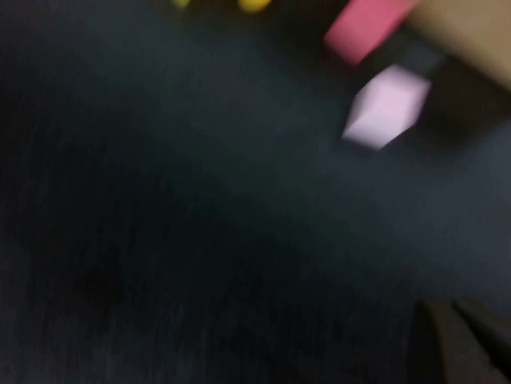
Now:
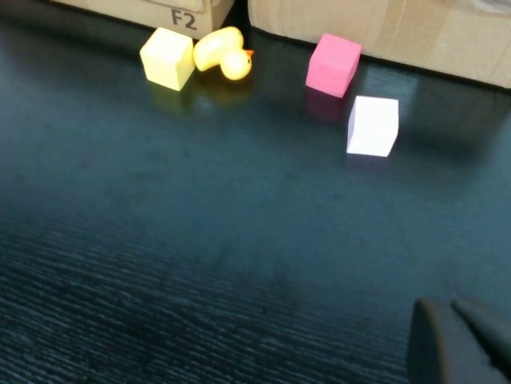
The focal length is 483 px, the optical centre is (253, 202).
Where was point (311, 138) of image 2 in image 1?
[314, 106]
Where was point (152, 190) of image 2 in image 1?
[135, 126]
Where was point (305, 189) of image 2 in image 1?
[294, 162]
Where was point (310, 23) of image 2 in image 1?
out of view
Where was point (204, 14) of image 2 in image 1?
out of view
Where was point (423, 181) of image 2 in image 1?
[409, 180]
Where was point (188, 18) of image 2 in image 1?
out of view
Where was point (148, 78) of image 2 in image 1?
out of view
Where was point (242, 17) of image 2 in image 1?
out of view
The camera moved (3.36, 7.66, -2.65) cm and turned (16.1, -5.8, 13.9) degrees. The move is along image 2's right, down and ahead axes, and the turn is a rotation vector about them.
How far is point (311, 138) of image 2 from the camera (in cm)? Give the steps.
In image 1: (314, 106)
Lens distortion: small
Corrected for the turn = (314, 106) rotated by (-16.1, 5.8, -13.9) degrees = (354, 224)
Disparity in y = 224 - 138 = 86 px
Pixels from centre = 224 - 202 = 22 px
Depth = (focal length · move down - pixels from centre · move ahead) / disparity = (483 · 7.66 - 22 · (-2.65)) / 86 = (3699.78 - (-58.3)) / 86 = 3758.08 / 86 = 43.7 cm
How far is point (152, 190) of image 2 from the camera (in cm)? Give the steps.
In image 1: (135, 126)
Lens distortion: small
Corrected for the turn = (135, 126) rotated by (-16.1, 5.8, -13.9) degrees = (187, 286)
Disparity in y = 286 - 190 = 96 px
Pixels from centre = 286 - 202 = 84 px
Depth = (focal length · move down - pixels from centre · move ahead) / disparity = (483 · 7.66 - 84 · (-2.65)) / 96 = (3699.78 - (-222.6)) / 96 = 3922.38 / 96 = 40.9 cm
